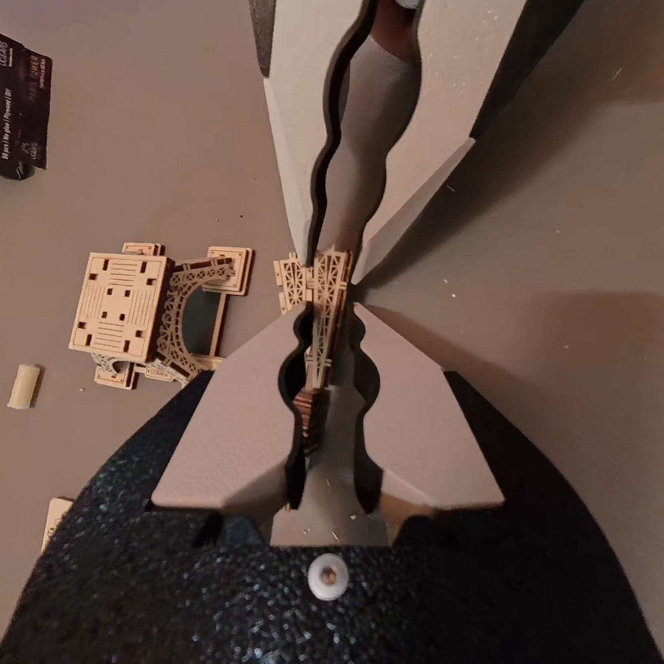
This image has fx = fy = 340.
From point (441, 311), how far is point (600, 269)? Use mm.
Roughly 63 mm

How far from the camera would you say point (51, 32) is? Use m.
Roughly 0.259 m

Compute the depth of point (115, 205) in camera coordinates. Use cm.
Roughly 21.5 cm

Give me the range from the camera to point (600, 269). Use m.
Roughly 0.137 m

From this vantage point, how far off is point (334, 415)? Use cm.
Roughly 15.7 cm

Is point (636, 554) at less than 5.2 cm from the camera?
No

